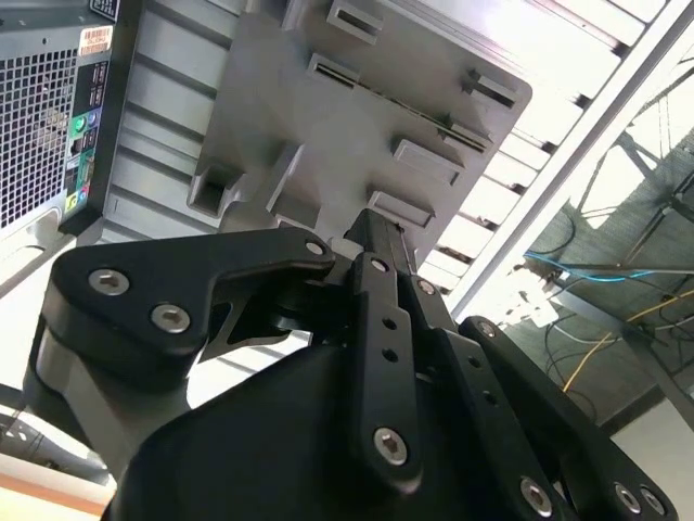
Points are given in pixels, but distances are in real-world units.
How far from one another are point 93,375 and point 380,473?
0.05 metres

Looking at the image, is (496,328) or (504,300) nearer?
(496,328)

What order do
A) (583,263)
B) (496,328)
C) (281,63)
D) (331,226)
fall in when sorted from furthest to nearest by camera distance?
(583,263) > (331,226) > (281,63) > (496,328)

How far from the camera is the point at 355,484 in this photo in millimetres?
62

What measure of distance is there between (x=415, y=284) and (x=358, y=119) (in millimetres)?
235

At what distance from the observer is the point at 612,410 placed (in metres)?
1.63

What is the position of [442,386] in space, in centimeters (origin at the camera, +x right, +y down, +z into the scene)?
(2.1, 2.8, 9.4)

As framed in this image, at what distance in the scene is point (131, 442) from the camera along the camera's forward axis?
0.208 feet

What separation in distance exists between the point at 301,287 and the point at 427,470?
2.14 inches

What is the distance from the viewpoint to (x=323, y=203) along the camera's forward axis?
0.37m

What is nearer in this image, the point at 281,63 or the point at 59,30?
the point at 59,30

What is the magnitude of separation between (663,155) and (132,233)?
1.31 m

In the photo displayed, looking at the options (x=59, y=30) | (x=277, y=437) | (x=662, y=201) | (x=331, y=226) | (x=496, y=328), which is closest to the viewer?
(x=277, y=437)

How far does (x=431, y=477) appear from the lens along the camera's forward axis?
72mm

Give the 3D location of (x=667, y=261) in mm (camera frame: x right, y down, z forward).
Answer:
(965, 12, 1272)

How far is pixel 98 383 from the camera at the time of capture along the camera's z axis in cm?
6.9

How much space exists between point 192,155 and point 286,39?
4.97 inches

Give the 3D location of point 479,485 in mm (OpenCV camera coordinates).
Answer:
(22, 38, 71)

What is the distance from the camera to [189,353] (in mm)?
71

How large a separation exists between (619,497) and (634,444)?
190.0 cm

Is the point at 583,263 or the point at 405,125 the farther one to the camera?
the point at 583,263

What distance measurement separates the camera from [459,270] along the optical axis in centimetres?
40.8

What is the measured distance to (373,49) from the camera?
0.31m
